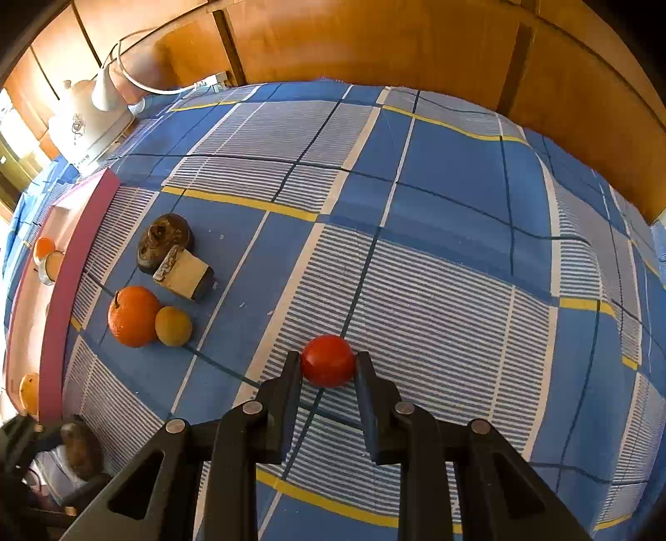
[request] If the camera photo were rotated 360 degrees, which side of the large orange near column 135, row 307 would the small red tomato near column 327, row 359 appear on: left or right?
[reply] right
[request] In photo terms, if a rope tied to the small yellow fruit near column 172, row 322 is pulled leftwards, does the small yellow fruit near column 172, row 322 move away from the centre or toward the centre?
[reply] away from the centre
